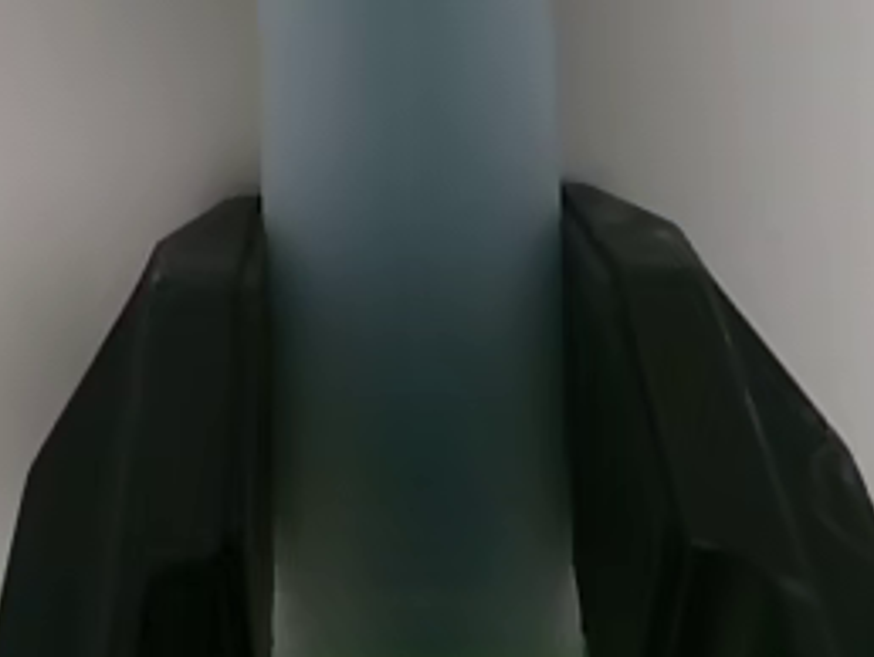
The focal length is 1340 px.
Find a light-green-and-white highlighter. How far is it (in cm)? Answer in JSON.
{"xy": [404, 120], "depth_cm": 10.6}
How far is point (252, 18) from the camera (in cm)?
11.9
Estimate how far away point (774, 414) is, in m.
0.085
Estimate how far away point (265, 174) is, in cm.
11.2
